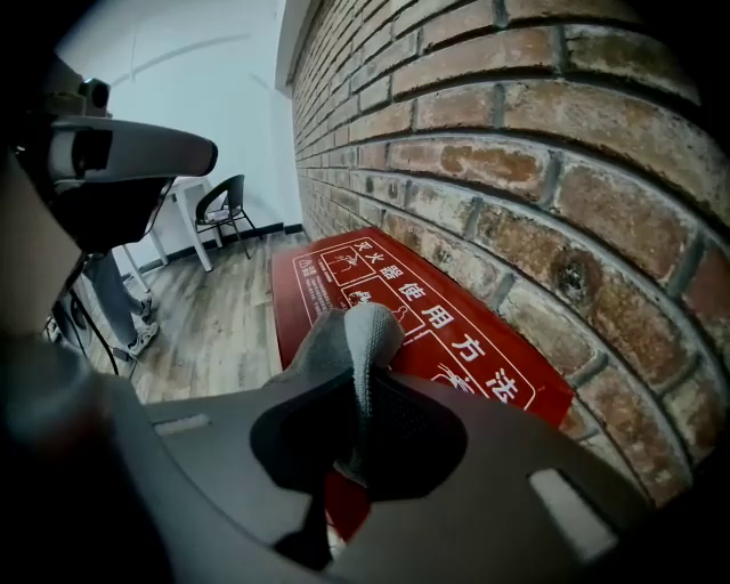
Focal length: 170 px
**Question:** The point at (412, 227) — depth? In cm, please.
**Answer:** 26 cm

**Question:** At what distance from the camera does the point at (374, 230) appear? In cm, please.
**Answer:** 30 cm

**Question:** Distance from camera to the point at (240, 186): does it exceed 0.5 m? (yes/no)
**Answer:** Yes

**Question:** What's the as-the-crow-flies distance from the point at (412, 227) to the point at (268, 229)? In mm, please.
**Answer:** 1927 mm

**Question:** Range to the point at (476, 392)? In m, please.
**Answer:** 0.09 m

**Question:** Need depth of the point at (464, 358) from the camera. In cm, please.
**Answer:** 11 cm

